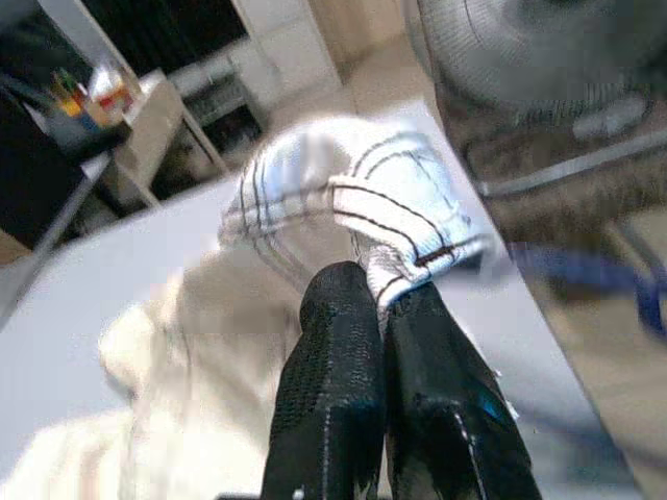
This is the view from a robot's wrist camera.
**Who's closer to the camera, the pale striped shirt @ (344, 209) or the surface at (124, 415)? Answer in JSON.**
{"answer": "pale striped shirt @ (344, 209)"}

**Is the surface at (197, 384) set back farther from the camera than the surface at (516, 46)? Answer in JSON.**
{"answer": false}

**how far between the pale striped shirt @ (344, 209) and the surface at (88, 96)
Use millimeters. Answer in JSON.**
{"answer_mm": 1266}

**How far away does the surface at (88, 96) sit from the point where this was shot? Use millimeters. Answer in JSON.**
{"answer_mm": 1104}

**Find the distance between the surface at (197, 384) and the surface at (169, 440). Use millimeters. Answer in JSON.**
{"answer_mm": 38}

